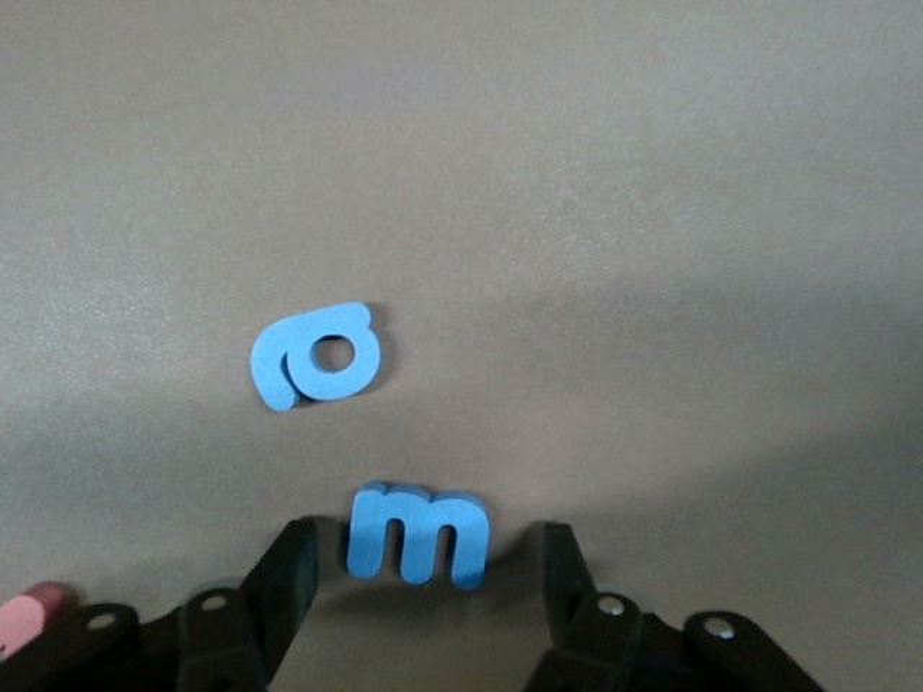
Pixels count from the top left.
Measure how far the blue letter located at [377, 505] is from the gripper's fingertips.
3.2 centimetres.

